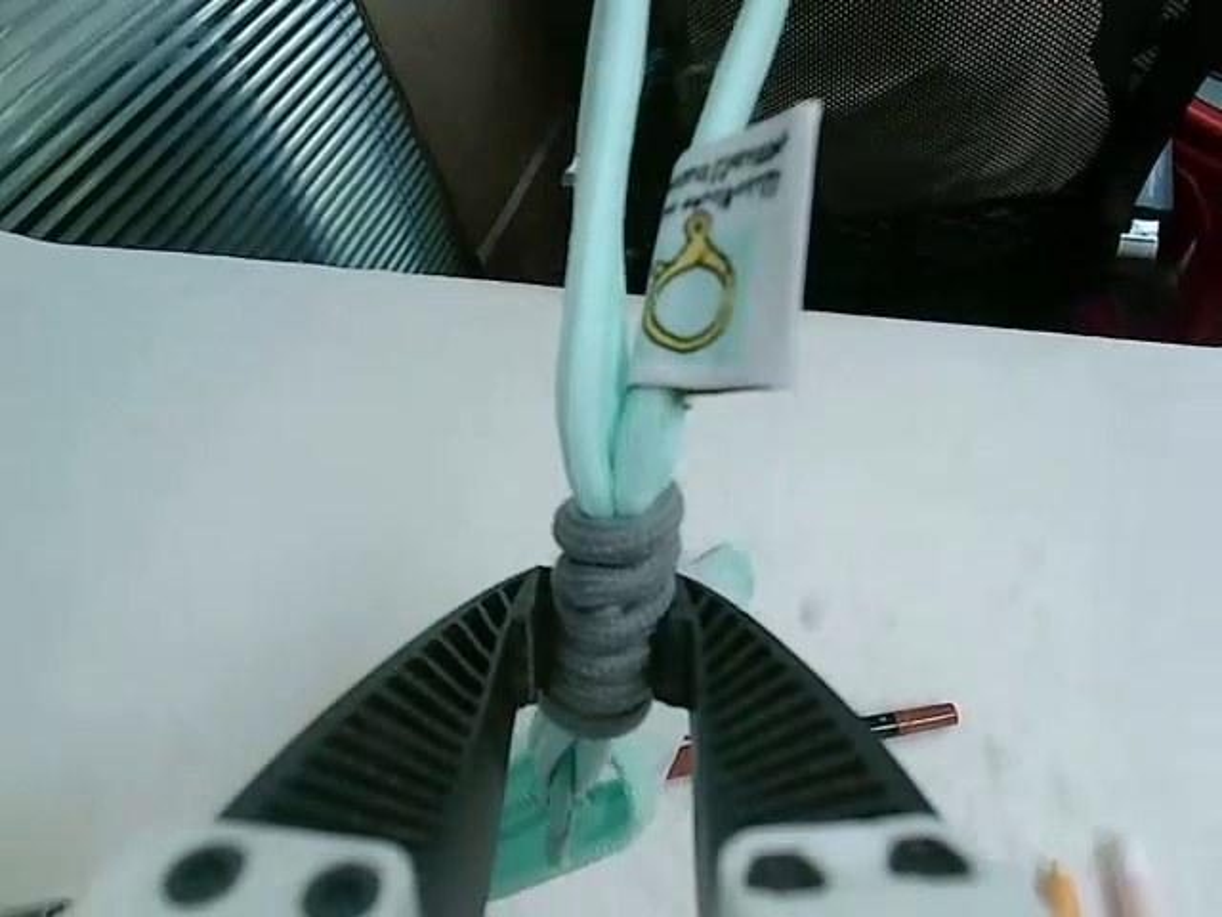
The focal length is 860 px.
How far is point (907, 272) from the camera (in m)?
0.796
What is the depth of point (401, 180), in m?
1.193
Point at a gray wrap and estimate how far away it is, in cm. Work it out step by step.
Pixel: (608, 612)
Edges: (554, 604), (663, 614)
Size in the image = √((663 − 554)² + (614 − 604)²) = 109 px
True size ≈ 1.6 cm
Depth = focal length × true size / size in the image = 860 × 1.6 / 109 = 12.6 cm
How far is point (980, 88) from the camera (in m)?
0.687
